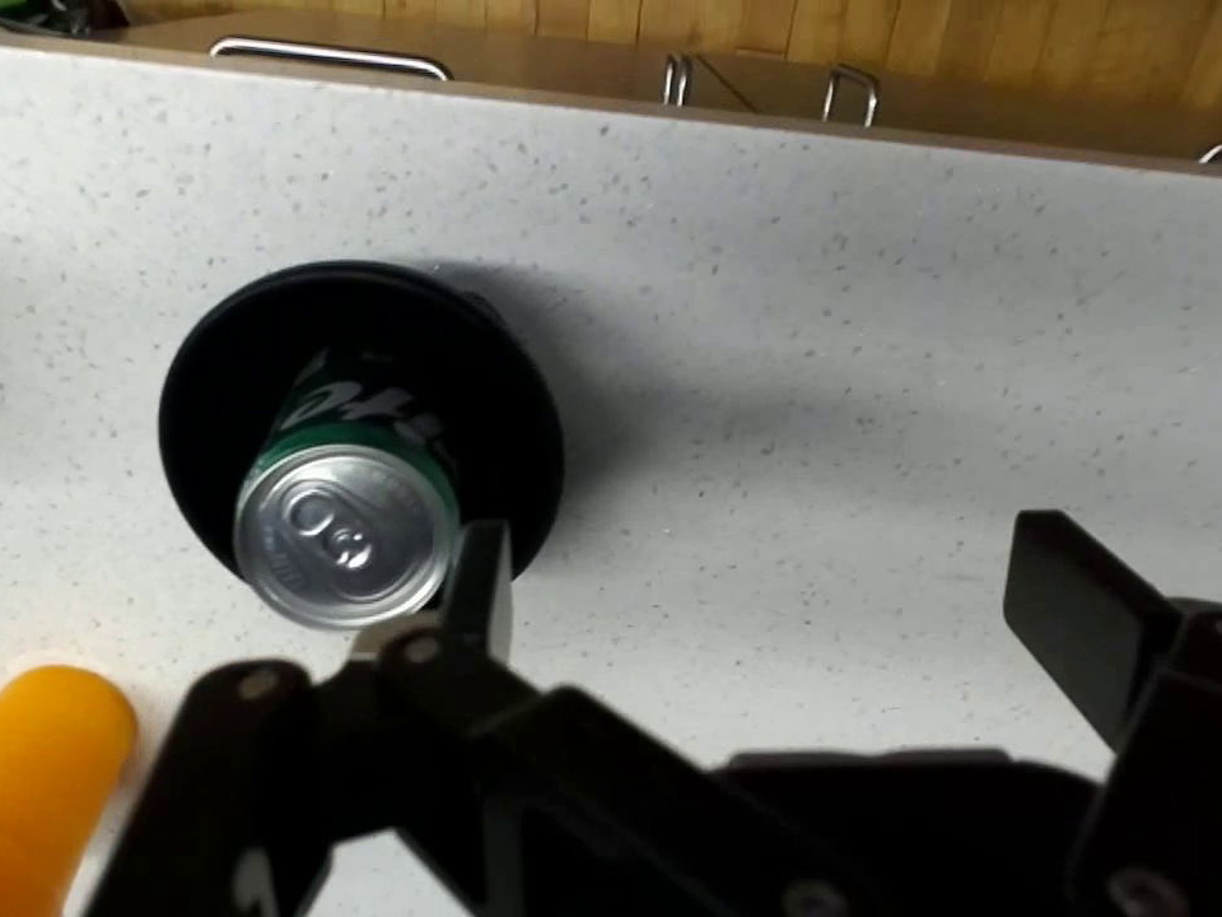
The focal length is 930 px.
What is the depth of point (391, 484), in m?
0.230
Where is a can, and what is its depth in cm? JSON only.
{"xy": [348, 494], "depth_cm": 23.0}
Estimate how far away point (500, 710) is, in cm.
9.9
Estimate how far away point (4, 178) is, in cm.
30.3
